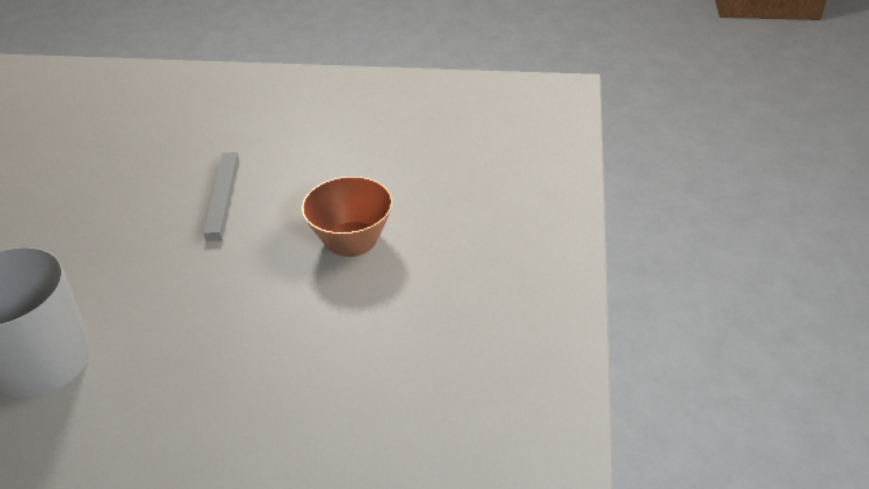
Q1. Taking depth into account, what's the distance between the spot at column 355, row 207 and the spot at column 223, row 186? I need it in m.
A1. around 0.172 m

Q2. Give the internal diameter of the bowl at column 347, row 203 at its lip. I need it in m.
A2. around 0.096 m

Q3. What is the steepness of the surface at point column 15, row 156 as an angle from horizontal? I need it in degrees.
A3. around 0 degrees

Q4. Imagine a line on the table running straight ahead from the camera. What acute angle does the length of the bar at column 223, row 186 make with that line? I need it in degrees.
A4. around 1 degree

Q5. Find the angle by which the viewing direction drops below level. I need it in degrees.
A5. around 42 degrees

